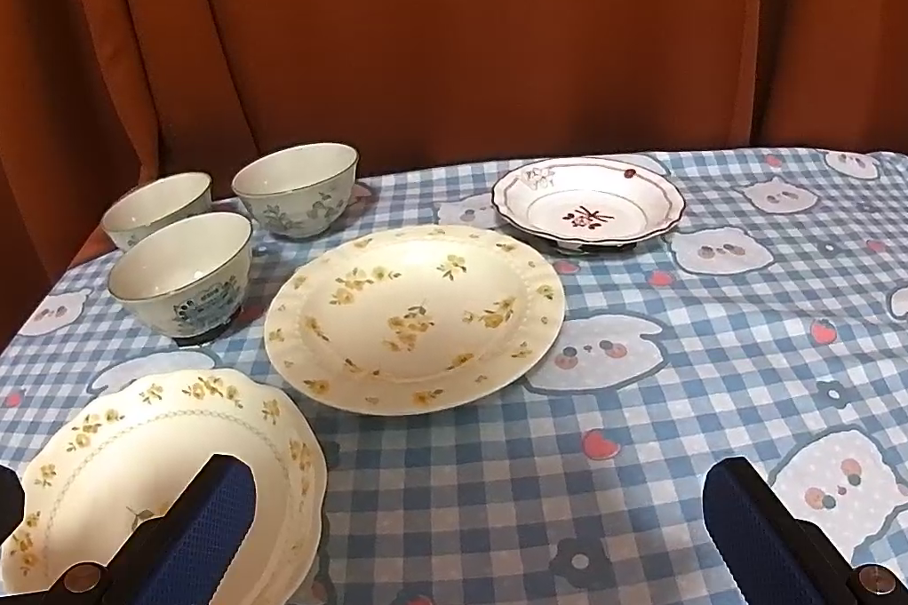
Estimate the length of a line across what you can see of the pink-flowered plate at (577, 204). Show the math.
True span ≈ 17.3 cm
Opposite edges: (494, 203), (684, 203)
Apparent span = 684 - 494 = 190 px
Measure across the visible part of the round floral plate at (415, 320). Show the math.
True span ≈ 20.0 cm
Opposite edges: (266, 345), (563, 295)
Apparent span = sqrt((563 - 266)^2 + (345 - 295)^2) = 301 px
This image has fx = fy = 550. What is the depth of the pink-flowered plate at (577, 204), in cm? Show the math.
Distance from the camera = focal length * true span / apparent span = 550 * 17.3 / 190 = 50.1 cm
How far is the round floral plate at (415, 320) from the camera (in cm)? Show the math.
Distance from the camera = focal length * true span / apparent span = 550 * 20.0 / 301 = 36.5 cm
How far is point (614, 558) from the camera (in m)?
0.24
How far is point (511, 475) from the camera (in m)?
0.29
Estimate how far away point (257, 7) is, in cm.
47.9
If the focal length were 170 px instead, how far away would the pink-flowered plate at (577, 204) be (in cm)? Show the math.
Distance from the camera = focal length * true span / apparent span = 170 * 17.3 / 190 = 15.5 cm
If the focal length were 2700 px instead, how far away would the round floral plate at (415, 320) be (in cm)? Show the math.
Distance from the camera = focal length * true span / apparent span = 2700 * 20.0 / 301 = 179.4 cm
